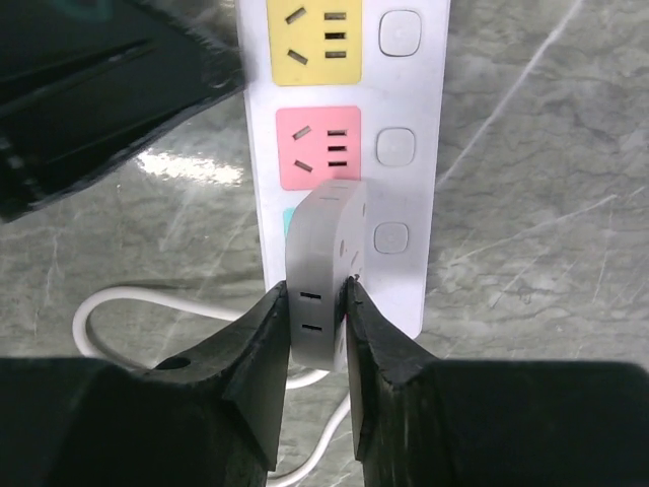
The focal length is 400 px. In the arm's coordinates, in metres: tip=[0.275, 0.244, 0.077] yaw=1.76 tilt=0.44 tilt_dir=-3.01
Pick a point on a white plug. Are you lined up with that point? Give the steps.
White plug: pixel (326, 240)
Spot straight below the gripper: (317, 291)
Gap right in the image ≈ 0.003 m
Gap up in the image ≈ 0.028 m
Image right, in the arm's axes = (cos(yaw), sin(yaw)) = (cos(1.76), sin(1.76)) = (-0.188, 0.982)
Image up, in the arm's axes = (-sin(yaw), cos(yaw)) = (-0.982, -0.188)
Move = gap right · image right + gap up · image up = 0.003 · (-0.188, 0.982) + 0.028 · (-0.982, -0.188) = (-0.028, -0.002) m
Goal = tip + move = (0.275, 0.244) + (-0.028, -0.002) = (0.247, 0.242) m
Distance to move = √((-0.028)² + (-0.002)²) = 0.028 m
Lined up (within 0.02 m)? 0.028 ≥ 0.02, so no
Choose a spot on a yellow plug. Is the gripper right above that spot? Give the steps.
Yellow plug: pixel (316, 35)
Spot straight below the gripper: (317, 291)
Gap right in the image ≈ 0.000 m
Gap up in the image ≈ 0.087 m
Image right, in the arm's axes = (cos(yaw), sin(yaw)) = (cos(1.76), sin(1.76)) = (-0.188, 0.982)
Image up, in the arm's axes = (-sin(yaw), cos(yaw)) = (-0.982, -0.188)
Move = gap right · image right + gap up · image up = 0.000 · (-0.188, 0.982) + 0.087 · (-0.982, -0.188) = (-0.085, -0.016) m
Goal = tip + move = (0.275, 0.244) + (-0.085, -0.016) = (0.190, 0.228) m
Distance to move = √((-0.085)² + (-0.016)²) = 0.086 m
Lined up (within 0.02 m)? 0.086 ≥ 0.02, so no
